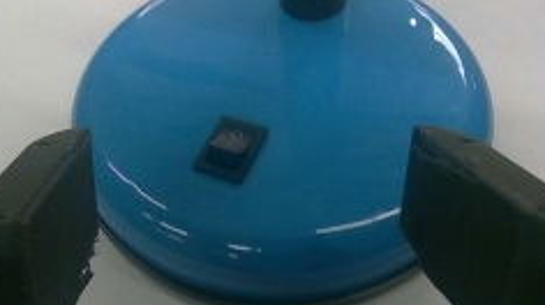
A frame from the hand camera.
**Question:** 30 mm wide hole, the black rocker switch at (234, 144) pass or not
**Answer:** Yes

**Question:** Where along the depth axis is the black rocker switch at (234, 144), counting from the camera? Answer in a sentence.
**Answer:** The distance from the camera to the black rocker switch at (234, 144) is 146 mm.

